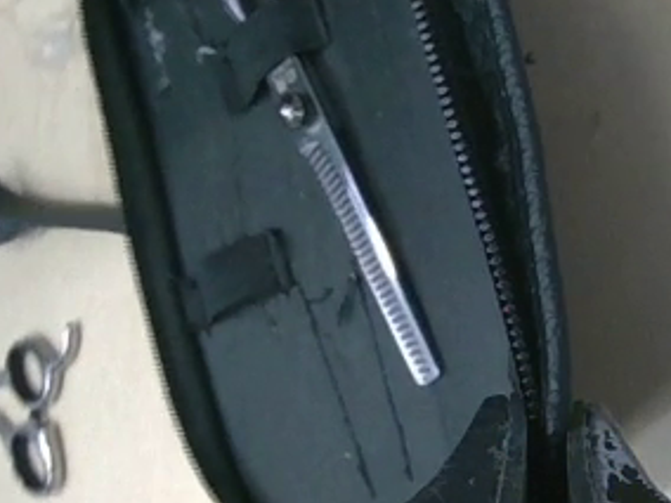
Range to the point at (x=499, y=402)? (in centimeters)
13.8 centimeters
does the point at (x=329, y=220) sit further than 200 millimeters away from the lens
yes
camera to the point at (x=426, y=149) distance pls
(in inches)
8.7 inches
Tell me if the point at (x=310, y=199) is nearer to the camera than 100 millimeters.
no
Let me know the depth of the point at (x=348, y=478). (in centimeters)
25.5 centimeters
